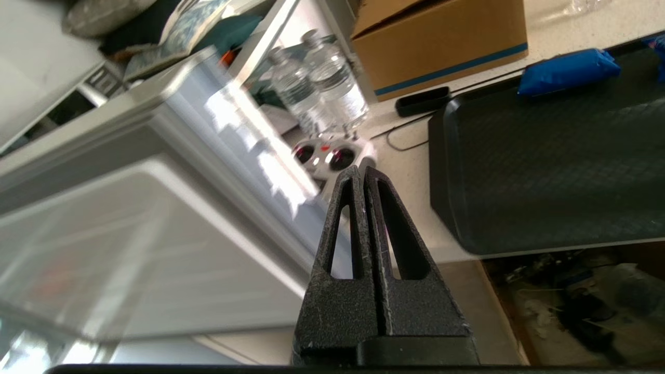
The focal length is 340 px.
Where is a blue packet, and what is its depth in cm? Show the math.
Pixel: (580, 68)
Endpoints: (563, 55), (570, 87)
Size in the image = √((570 − 563)² + (87 − 55)²) = 33 px
True size ≈ 4.6 cm
Depth = focal length × true size / size in the image = 340 × 4.6 / 33 = 47.4 cm
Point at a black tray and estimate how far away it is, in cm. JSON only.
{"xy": [548, 161], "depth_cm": 40.9}
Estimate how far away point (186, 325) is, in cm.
50.3
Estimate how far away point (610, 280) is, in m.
0.781
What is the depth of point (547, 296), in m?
1.100
